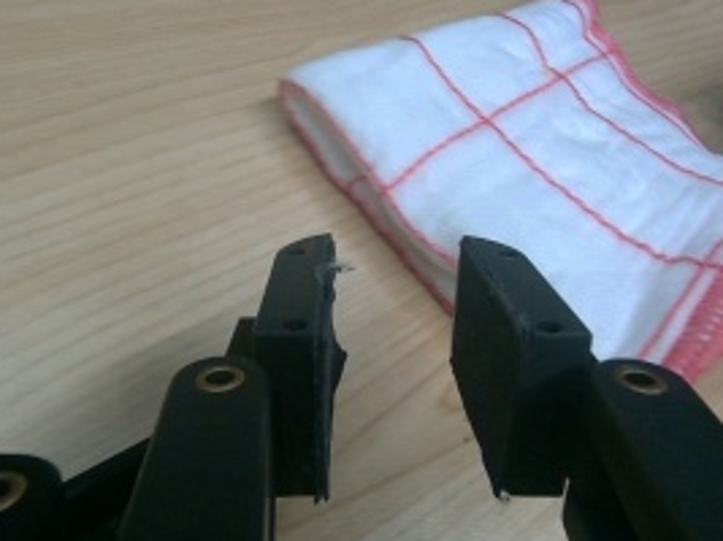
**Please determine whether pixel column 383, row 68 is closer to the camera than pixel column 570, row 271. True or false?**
False

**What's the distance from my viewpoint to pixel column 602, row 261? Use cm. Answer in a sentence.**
It's 15.8 cm away.

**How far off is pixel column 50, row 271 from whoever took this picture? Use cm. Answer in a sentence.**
Pixel column 50, row 271 sits about 13.7 cm away.

